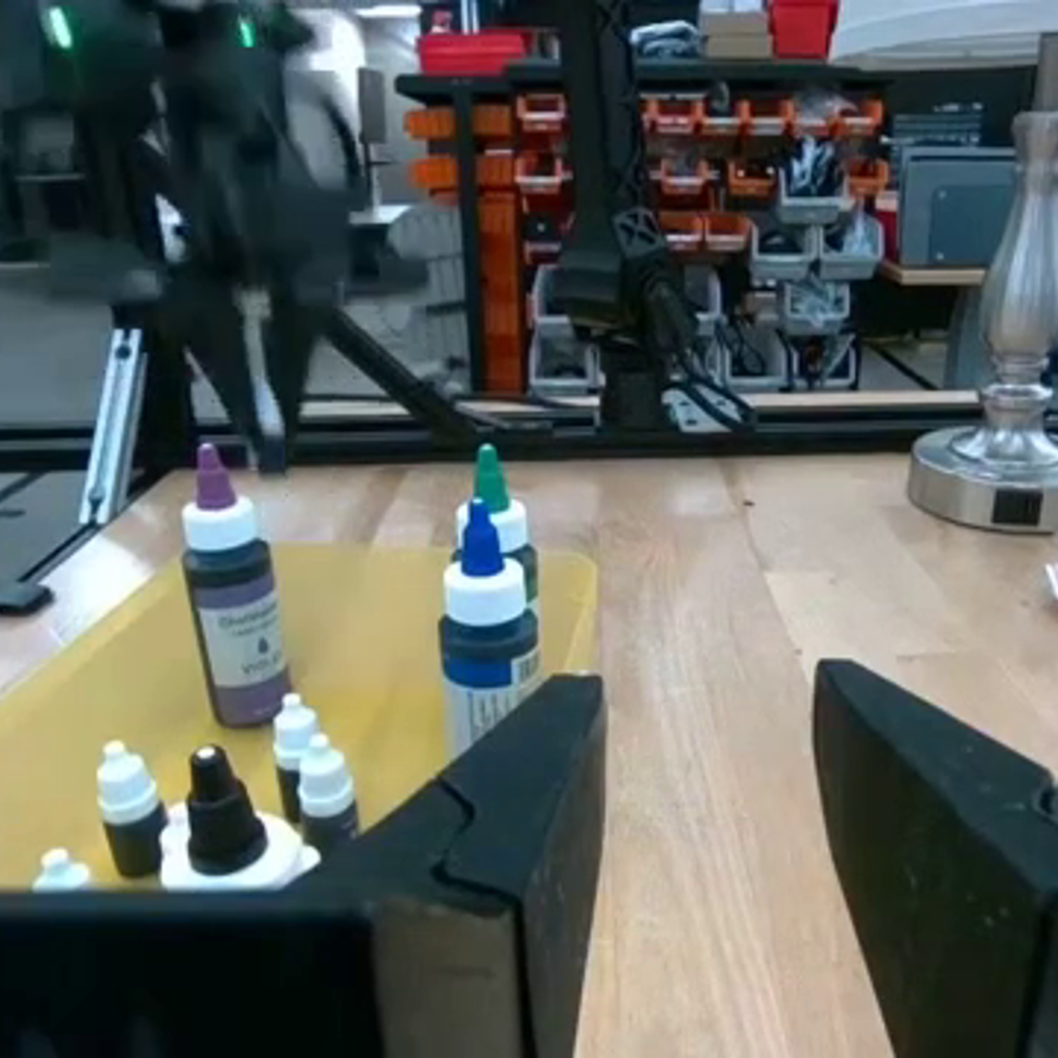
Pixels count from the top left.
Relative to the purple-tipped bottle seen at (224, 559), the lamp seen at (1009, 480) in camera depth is farther.
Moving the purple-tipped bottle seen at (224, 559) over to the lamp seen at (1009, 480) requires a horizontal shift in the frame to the right.
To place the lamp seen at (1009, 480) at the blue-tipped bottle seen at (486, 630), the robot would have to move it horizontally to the left in the image.
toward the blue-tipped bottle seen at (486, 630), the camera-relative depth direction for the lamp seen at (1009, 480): closer
